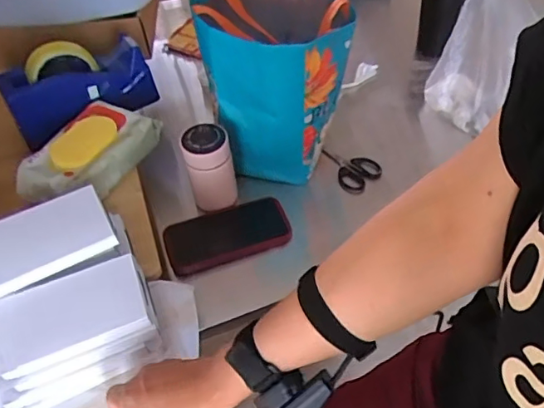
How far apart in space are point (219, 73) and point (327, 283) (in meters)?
0.413

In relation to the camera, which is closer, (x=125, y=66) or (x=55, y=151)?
(x=55, y=151)

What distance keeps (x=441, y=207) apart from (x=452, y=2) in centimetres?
71.9

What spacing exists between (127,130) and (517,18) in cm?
63.3

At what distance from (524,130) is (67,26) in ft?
2.869

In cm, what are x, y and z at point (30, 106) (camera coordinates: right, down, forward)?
(-34.5, -14.1, 80.1)

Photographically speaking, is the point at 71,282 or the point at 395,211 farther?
the point at 71,282

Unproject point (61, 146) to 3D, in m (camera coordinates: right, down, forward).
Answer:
(-0.281, -0.078, 0.747)

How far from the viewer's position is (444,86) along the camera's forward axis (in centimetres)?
89.7

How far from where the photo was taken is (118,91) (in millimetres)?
844

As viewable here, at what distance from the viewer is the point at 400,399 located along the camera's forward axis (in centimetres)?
51.2

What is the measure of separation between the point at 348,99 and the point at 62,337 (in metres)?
0.627

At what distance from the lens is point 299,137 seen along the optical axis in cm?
75.0

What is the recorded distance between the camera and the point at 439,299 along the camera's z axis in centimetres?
37.7

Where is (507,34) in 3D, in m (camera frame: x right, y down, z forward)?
(0.382, -0.275, 0.808)

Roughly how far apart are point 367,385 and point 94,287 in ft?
1.005

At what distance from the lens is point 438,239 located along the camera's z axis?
1.185ft

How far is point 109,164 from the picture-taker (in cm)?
74.9

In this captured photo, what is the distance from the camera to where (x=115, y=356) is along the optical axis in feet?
1.878

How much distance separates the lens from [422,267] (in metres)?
0.372

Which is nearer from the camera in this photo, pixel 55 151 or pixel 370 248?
pixel 370 248

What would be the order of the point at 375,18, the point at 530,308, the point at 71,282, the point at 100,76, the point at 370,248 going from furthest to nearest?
1. the point at 375,18
2. the point at 100,76
3. the point at 71,282
4. the point at 370,248
5. the point at 530,308

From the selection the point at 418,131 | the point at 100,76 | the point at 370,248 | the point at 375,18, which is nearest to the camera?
the point at 370,248
